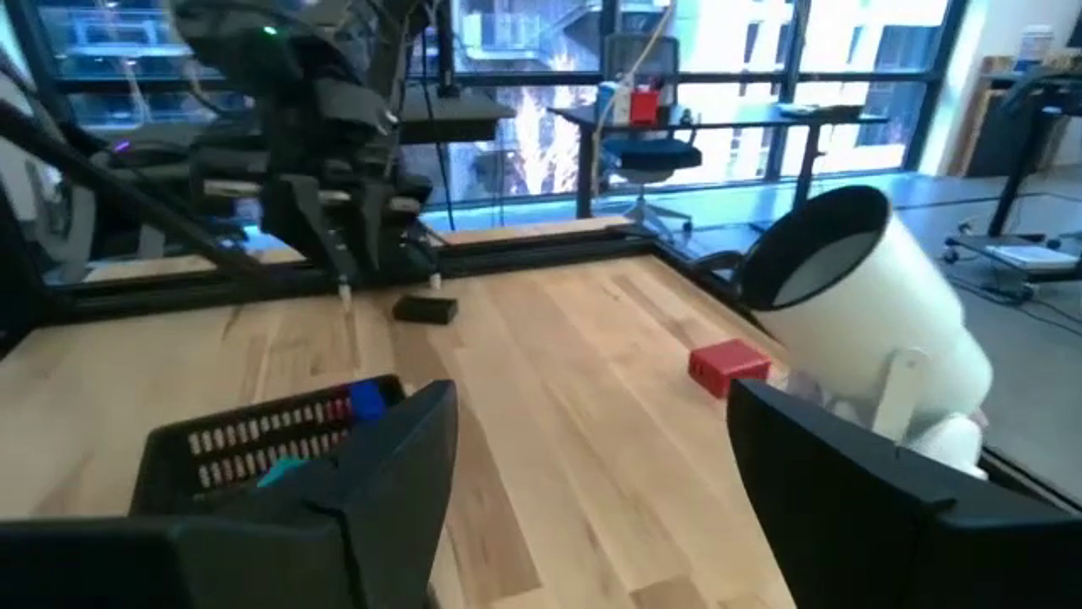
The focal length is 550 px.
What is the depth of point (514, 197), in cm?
361.3
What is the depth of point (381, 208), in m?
0.455
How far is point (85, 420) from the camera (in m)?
0.423
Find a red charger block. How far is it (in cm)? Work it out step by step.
Location: (722, 362)
Edges: (695, 379), (757, 352)
Apparent span = √((757 − 695)² + (379 − 352)²) = 68 px
Actual span ≈ 5.9 cm
Depth = focal length × actual span / apparent span = 550 × 5.9 / 68 = 47.7 cm
